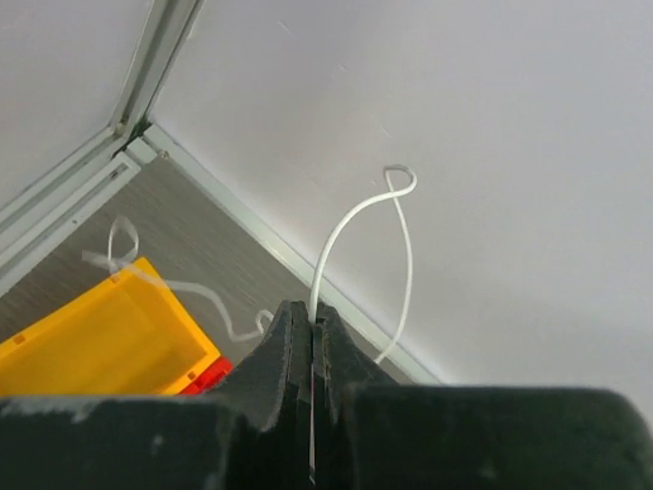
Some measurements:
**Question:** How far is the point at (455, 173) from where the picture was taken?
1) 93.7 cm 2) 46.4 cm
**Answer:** 2

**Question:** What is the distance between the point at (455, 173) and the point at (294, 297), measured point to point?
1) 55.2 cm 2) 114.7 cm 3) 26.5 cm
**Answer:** 3

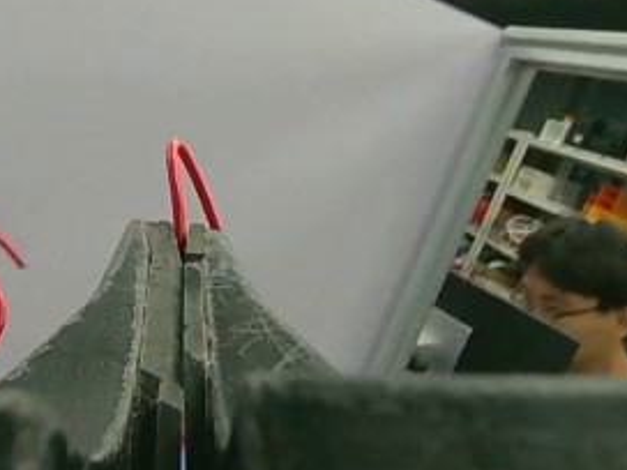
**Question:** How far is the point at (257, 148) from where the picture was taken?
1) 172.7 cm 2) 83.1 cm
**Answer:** 2

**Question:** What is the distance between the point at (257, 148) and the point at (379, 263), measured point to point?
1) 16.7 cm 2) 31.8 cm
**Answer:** 1

